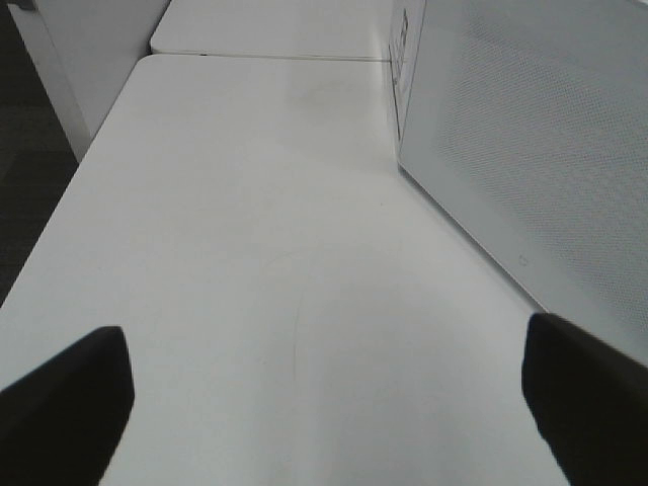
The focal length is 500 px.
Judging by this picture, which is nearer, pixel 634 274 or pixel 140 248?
pixel 634 274

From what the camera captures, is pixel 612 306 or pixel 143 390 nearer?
pixel 612 306

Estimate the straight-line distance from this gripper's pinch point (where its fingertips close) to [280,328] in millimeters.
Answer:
298

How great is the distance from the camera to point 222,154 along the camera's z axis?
55.9 centimetres

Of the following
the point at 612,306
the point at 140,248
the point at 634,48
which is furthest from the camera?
the point at 140,248

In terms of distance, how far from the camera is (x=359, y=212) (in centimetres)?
50.2

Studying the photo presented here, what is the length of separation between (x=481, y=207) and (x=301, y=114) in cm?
26.8

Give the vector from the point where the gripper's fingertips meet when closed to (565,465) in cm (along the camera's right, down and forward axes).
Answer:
(5.1, 1.9, -1.6)

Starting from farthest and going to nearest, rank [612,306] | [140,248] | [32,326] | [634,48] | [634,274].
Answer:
[140,248], [32,326], [612,306], [634,274], [634,48]

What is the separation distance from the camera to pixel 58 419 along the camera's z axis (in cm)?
9.1

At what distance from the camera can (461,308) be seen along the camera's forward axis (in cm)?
42.8

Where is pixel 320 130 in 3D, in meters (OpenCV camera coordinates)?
(-0.002, -0.108, 0.592)

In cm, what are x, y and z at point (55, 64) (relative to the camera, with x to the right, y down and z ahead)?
(-26.6, -15.6, 50.4)

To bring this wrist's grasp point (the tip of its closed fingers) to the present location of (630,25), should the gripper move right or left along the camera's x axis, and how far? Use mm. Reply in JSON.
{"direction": "right", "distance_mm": 162}

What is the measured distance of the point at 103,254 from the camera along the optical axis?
1.514 feet

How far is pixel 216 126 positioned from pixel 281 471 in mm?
393

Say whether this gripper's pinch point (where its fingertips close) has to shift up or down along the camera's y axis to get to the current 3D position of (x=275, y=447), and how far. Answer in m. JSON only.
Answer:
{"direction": "down", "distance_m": 0.125}

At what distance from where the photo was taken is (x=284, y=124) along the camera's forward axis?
0.599m

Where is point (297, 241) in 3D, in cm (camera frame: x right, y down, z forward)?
(-2.4, 2.0, 47.6)

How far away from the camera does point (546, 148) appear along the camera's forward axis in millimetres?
347

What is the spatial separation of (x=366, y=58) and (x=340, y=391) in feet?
1.585

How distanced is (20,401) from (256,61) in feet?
2.160

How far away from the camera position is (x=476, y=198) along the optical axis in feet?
1.441

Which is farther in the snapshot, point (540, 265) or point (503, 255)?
point (503, 255)

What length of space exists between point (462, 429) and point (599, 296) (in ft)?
0.441

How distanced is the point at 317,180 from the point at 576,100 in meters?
0.277

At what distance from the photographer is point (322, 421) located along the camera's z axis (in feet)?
1.183
